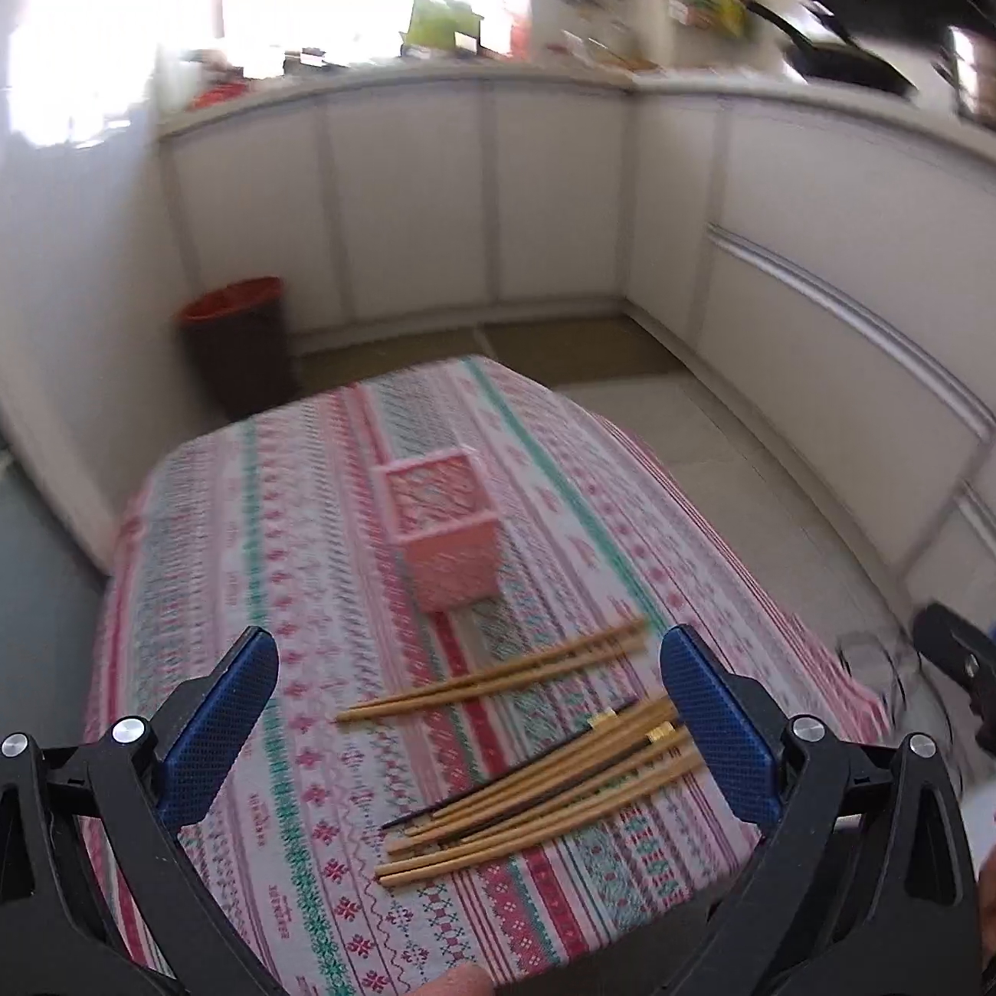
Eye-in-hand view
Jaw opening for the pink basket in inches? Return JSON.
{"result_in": 2.7}

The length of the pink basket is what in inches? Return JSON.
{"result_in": 4.6}

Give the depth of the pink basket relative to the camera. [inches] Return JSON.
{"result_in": 12.3}

